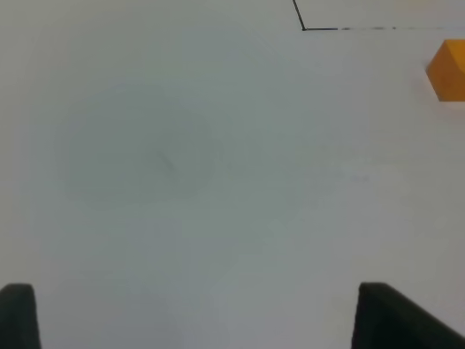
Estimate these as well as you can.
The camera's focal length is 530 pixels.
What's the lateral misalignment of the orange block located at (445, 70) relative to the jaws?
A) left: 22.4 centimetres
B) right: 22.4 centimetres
B) right: 22.4 centimetres
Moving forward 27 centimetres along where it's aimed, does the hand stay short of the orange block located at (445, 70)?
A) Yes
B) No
A) Yes
